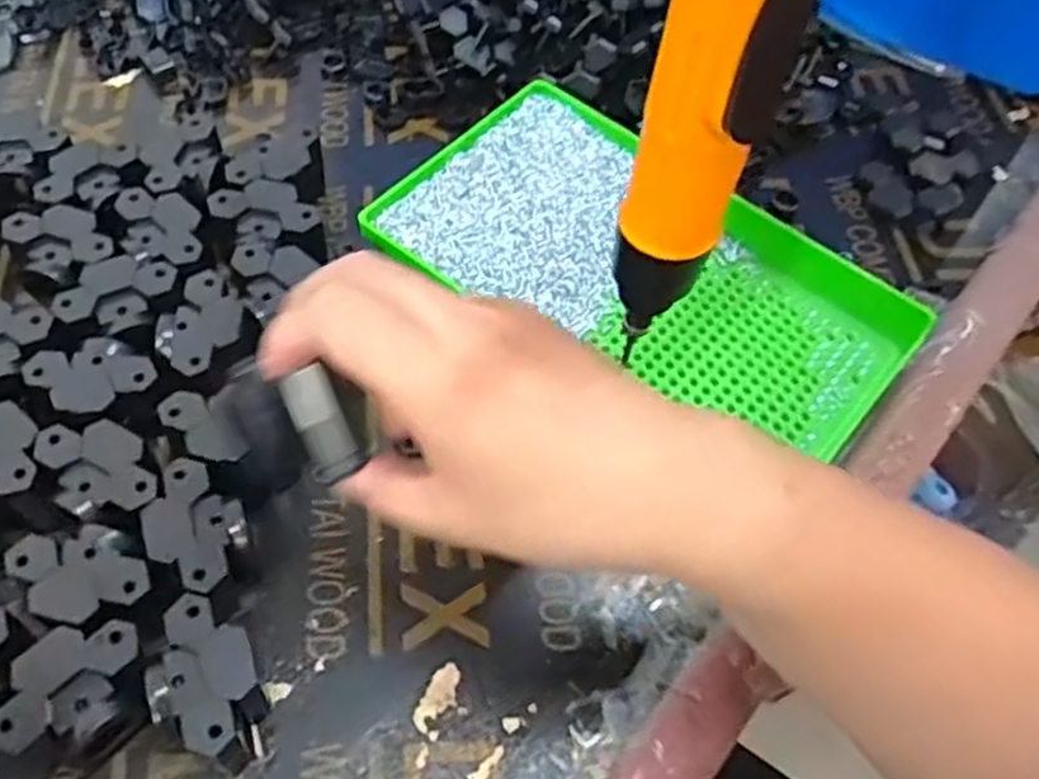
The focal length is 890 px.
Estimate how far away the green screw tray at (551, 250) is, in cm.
45.0
